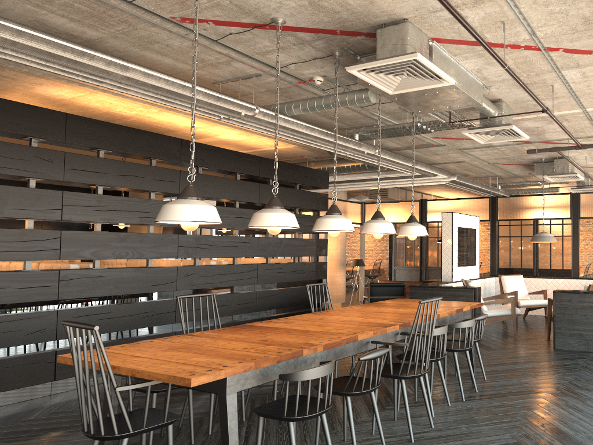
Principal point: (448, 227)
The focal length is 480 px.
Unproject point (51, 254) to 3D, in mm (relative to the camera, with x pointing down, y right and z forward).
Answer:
(256, -3807, 4615)

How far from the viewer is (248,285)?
6772mm

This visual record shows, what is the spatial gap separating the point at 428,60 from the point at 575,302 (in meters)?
4.47

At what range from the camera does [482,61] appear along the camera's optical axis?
4.34m

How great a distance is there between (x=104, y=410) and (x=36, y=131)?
3115mm

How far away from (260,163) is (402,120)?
2244 millimetres

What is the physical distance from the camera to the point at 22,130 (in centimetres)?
442

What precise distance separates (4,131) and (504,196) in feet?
29.8

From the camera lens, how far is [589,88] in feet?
16.6

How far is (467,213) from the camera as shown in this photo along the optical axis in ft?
39.8

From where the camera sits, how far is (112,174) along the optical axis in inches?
201

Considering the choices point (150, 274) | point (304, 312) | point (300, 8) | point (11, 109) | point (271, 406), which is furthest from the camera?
point (304, 312)

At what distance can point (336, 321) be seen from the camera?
409 cm

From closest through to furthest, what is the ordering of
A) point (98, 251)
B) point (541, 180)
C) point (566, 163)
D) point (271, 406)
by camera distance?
point (271, 406) → point (98, 251) → point (566, 163) → point (541, 180)

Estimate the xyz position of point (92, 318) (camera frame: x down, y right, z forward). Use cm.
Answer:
(94, -364, 493)

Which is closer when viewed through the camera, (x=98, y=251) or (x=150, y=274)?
(x=98, y=251)

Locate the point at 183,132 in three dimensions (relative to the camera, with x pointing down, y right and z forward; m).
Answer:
(-1.38, -3.85, 6.98)

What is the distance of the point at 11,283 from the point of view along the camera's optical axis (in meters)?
4.33

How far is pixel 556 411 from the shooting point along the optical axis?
13.7ft

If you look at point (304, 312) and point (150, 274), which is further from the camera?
point (304, 312)

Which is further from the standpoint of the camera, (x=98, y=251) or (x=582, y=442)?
(x=98, y=251)

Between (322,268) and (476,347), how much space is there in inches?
150

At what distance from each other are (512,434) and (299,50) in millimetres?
3589
